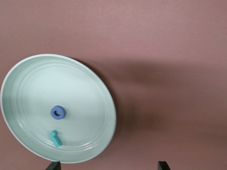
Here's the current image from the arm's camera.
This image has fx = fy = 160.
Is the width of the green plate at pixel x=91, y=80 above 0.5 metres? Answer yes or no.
No
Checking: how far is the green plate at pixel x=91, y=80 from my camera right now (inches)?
~10.4 inches
